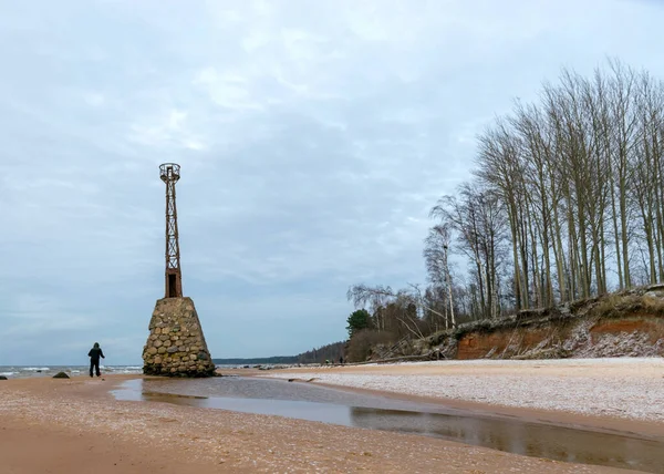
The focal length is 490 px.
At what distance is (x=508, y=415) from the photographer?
409 inches

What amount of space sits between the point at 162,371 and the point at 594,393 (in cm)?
2009

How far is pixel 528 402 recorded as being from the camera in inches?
466

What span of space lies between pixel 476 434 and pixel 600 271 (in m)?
25.9

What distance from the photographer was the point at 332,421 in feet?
32.0

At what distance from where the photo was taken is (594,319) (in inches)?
967

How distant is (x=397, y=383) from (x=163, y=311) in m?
13.6

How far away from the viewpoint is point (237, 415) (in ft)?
32.2

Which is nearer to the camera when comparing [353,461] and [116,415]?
[353,461]

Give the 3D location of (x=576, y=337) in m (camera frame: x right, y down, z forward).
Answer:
(12.37, 5.08, 24.92)

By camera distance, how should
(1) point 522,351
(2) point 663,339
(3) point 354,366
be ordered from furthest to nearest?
(3) point 354,366, (1) point 522,351, (2) point 663,339

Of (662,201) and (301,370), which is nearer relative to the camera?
(662,201)

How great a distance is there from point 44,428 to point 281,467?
4.38 metres

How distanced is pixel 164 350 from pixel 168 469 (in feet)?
71.0

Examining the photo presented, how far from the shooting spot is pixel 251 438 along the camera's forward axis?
22.5 feet

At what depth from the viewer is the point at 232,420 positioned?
899 cm

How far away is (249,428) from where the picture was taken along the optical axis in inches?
313

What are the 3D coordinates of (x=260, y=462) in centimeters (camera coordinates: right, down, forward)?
(-77, 243, 530)

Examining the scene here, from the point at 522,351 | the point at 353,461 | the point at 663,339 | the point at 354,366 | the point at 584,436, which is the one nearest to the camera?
the point at 353,461

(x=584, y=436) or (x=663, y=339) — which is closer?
(x=584, y=436)

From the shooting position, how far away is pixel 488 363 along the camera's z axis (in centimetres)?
2367

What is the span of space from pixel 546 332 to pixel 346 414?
65.3ft

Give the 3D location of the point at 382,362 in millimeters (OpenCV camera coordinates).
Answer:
(3879, 9676, 37875)
